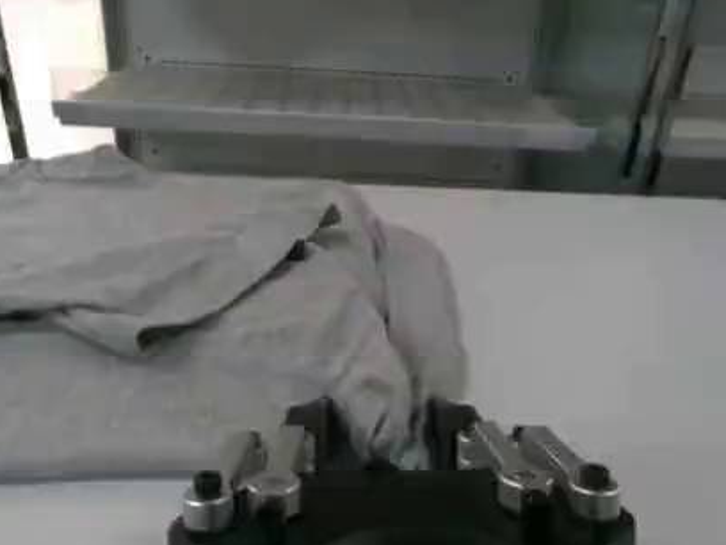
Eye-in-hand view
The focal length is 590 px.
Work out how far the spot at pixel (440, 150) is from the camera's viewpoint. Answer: Around 1.39 m
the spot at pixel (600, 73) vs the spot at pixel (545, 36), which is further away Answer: The spot at pixel (545, 36)
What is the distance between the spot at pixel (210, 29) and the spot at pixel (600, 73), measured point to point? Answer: Around 0.80 m
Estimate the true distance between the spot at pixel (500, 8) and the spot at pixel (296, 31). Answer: Around 0.44 m
